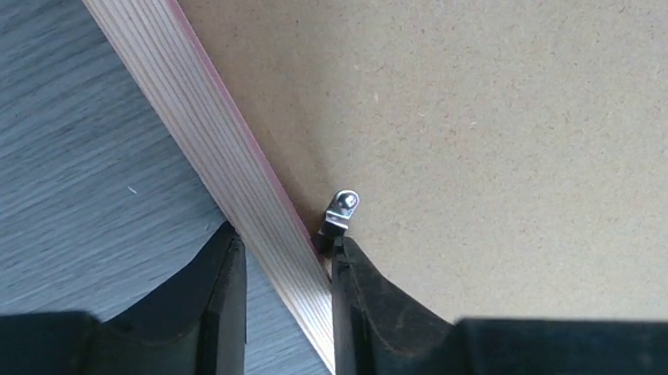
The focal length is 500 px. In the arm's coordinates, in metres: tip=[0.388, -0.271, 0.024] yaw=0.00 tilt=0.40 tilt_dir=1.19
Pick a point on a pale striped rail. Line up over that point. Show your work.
Pale striped rail: at (162, 55)
Where the gripper would land: (293, 241)
Offset right in the picture ≈ -0.031 m
Offset up in the picture ≈ 0.058 m
Picture right, in the arm's axes = (cos(yaw), sin(yaw)) = (cos(0.00), sin(0.00)) = (1.000, 0.000)
Picture up, in the arm's axes = (-sin(yaw), cos(yaw)) = (0.000, 1.000)
Move = offset right · picture right + offset up · picture up = -0.031 · (1.000, 0.000) + 0.058 · (0.000, 1.000) = (-0.031, 0.058) m
New position = tip + move = (0.388, -0.271) + (-0.031, 0.058) = (0.357, -0.213) m
Length of the move = √((-0.031)² + 0.058²) = 0.066 m
Already lined up (within 0.02 m)? 0.066 ≥ 0.02, so no
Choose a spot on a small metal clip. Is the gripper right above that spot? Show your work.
Small metal clip: at (344, 207)
Where the gripper would land: (293, 241)
Offset right in the picture ≈ 0.018 m
Offset up in the picture ≈ 0.005 m
Picture right, in the arm's axes = (cos(yaw), sin(yaw)) = (cos(0.00), sin(0.00)) = (1.000, 0.000)
Picture up, in the arm's axes = (-sin(yaw), cos(yaw)) = (0.000, 1.000)
Move = offset right · picture right + offset up · picture up = 0.018 · (1.000, 0.000) + 0.005 · (0.000, 1.000) = (0.018, 0.005) m
New position = tip + move = (0.388, -0.271) + (0.018, 0.005) = (0.406, -0.266) m
Length of the move = √(0.018² + 0.005²) = 0.019 m
Lined up (within 0.02 m)? 0.019 < 0.02, so yes
